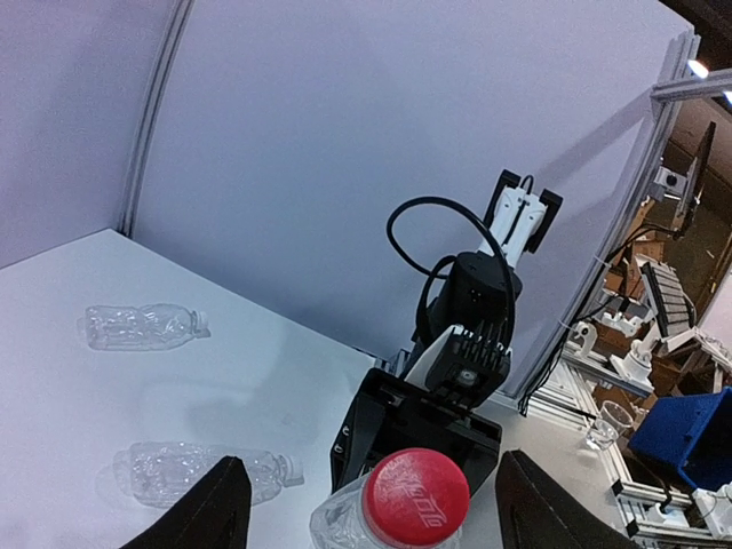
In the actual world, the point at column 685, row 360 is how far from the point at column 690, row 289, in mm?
Around 914 mm
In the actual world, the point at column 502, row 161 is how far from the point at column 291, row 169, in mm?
Around 402 mm
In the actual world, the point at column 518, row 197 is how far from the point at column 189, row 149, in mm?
Around 669 mm
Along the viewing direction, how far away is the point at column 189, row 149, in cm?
Around 77.1 cm
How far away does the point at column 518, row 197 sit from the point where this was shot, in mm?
Around 464 mm
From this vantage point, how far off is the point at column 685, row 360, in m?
Around 2.615 m
